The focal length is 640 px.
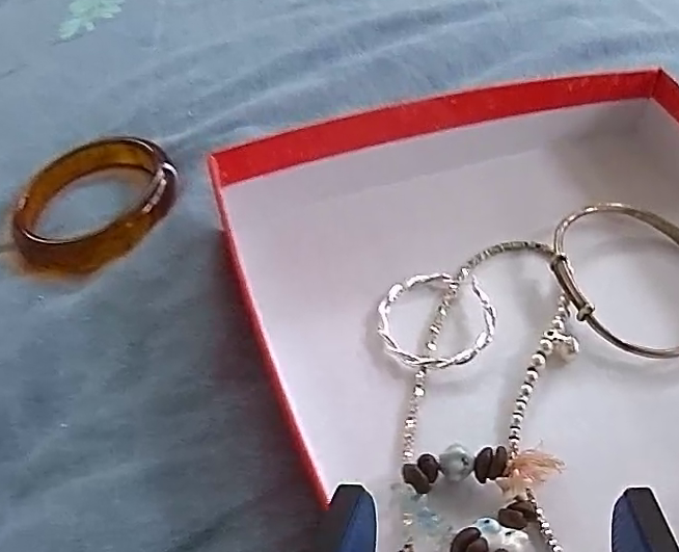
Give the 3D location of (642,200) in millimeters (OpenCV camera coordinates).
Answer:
(128, -35, 251)

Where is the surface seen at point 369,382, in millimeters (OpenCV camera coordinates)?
(9, 34, 203)

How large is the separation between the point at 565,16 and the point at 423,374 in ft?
0.916

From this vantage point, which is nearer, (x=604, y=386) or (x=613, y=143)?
(x=604, y=386)

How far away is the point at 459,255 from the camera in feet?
0.773

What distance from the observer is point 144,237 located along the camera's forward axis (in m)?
0.243

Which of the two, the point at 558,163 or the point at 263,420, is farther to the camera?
the point at 558,163

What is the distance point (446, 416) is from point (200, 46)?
0.877 ft

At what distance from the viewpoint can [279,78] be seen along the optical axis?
0.322 metres

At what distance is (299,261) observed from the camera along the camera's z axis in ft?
0.778

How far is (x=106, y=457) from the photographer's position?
0.602 feet

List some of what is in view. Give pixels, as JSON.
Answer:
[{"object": "beaded necklace", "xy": [489, 542]}, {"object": "red box", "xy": [271, 296]}, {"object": "twisted silver ring", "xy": [435, 318]}, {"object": "amber bangle", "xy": [97, 209]}, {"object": "thin silver bangle", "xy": [636, 296]}]

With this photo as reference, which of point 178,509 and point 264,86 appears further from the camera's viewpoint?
point 264,86

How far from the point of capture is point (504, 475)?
174mm

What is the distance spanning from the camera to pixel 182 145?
28.5 centimetres

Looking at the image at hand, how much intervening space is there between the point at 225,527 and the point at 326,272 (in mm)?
100

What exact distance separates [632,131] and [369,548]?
0.244 metres

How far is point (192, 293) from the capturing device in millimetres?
221
